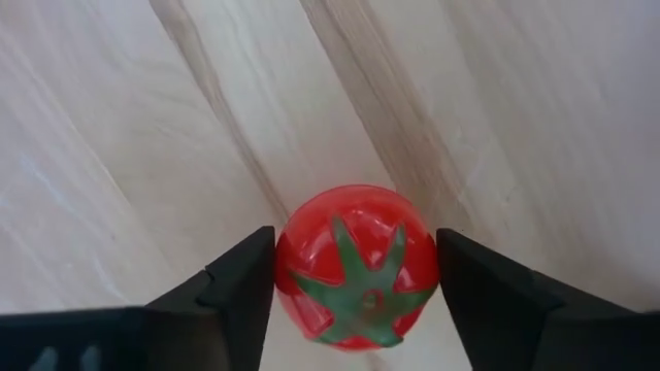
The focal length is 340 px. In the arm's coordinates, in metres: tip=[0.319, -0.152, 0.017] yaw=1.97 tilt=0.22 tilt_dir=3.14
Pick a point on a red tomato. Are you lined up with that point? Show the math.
Red tomato: at (356, 268)
Going straight down, the gripper lands at: (363, 247)
Gap right in the picture ≈ -0.005 m
Gap up in the picture ≈ 0.000 m
Picture right, in the arm's axes = (cos(yaw), sin(yaw)) = (cos(1.97), sin(1.97)) = (-0.389, 0.921)
Picture up, in the arm's axes = (-sin(yaw), cos(yaw)) = (-0.921, -0.389)
Move = gap right × picture right + gap up × picture up = -0.005 × (-0.389, 0.921) + 0.000 × (-0.921, -0.389) = (0.002, -0.005) m
Goal = tip + move = (0.319, -0.152) + (0.002, -0.005) = (0.321, -0.157) m
Length of the move = √(0.002² + (-0.005)²) = 0.005 m
Lined up (within 0.02 m)? 0.005 < 0.02, so yes
